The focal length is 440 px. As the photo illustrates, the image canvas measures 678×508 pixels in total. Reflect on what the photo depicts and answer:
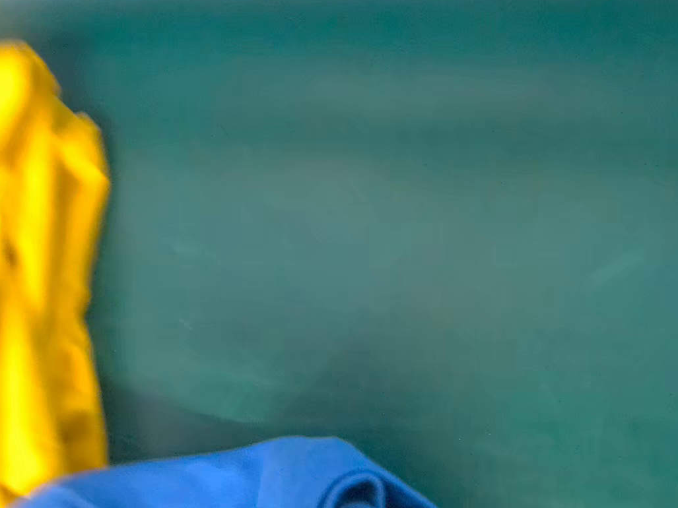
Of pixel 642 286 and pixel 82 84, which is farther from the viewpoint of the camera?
pixel 82 84

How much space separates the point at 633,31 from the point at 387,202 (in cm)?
12.1

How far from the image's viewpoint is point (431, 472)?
0.547ft

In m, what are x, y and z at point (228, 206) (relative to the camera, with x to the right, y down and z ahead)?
(-0.051, -0.019, 0.203)

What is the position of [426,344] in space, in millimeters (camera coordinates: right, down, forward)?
(35, 35, 178)

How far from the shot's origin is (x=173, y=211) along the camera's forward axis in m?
0.206

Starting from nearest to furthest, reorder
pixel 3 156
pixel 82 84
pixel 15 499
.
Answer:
1. pixel 15 499
2. pixel 3 156
3. pixel 82 84

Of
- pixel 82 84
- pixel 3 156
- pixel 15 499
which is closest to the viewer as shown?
pixel 15 499

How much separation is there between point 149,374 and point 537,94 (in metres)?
0.201

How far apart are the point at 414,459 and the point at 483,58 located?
0.528ft

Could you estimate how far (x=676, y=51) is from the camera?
0.192 metres

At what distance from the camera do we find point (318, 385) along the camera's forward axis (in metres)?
0.180

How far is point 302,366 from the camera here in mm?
182

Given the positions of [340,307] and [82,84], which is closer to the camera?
[340,307]

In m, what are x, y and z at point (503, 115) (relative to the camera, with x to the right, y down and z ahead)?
(0.069, -0.054, 0.196)

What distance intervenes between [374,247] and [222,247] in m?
0.068

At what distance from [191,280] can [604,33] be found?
0.664 feet

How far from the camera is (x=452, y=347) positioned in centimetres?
17.7

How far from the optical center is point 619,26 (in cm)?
19.7

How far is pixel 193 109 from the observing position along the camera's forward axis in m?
0.217

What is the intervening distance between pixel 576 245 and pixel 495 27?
9.6 centimetres

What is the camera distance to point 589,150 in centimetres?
18.7

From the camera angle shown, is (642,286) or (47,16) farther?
(47,16)
